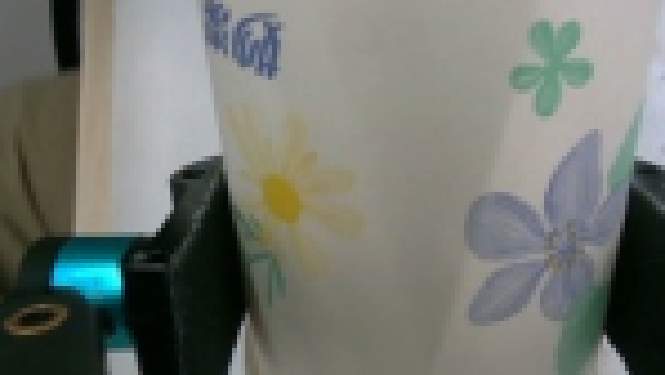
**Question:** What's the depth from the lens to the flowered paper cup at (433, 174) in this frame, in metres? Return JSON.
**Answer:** {"answer_m": 0.072}

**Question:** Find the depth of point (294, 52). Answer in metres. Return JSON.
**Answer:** {"answer_m": 0.071}

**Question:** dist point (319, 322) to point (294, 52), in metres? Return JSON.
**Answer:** {"answer_m": 0.036}

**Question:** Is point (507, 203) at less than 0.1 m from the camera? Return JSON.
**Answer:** {"answer": true}

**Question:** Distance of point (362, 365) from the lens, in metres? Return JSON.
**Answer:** {"answer_m": 0.084}

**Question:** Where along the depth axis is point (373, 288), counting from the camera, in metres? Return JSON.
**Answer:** {"answer_m": 0.079}

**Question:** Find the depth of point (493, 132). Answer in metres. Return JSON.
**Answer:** {"answer_m": 0.070}

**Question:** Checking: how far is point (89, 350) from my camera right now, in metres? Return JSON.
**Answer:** {"answer_m": 0.066}

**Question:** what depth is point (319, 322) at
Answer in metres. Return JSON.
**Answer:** {"answer_m": 0.085}

